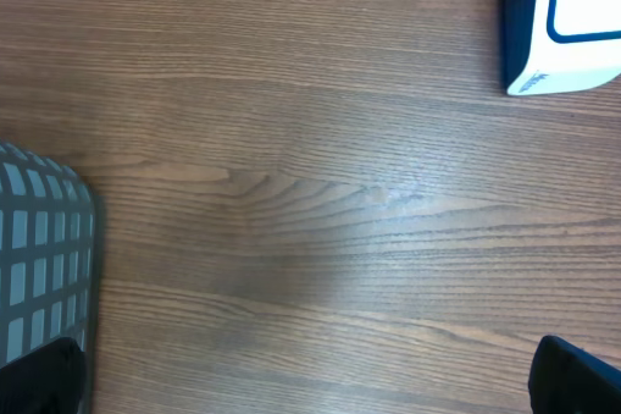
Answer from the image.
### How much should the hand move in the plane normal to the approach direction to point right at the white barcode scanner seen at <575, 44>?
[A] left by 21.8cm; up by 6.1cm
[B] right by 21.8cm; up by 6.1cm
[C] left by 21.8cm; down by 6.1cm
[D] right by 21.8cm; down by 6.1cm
B

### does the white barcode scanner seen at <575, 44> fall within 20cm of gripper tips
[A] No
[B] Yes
A

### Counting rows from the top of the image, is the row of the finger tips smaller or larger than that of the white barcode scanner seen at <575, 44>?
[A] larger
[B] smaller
A

